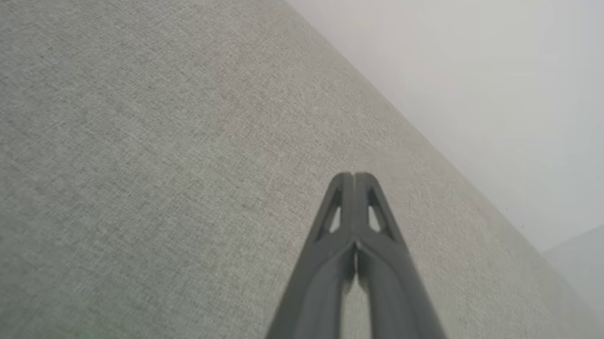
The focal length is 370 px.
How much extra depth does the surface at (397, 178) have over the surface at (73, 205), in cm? 15
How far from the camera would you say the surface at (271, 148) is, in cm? 26
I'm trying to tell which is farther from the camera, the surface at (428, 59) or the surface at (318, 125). surface at (428, 59)
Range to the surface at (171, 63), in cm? 25
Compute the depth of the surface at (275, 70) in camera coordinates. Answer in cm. 31
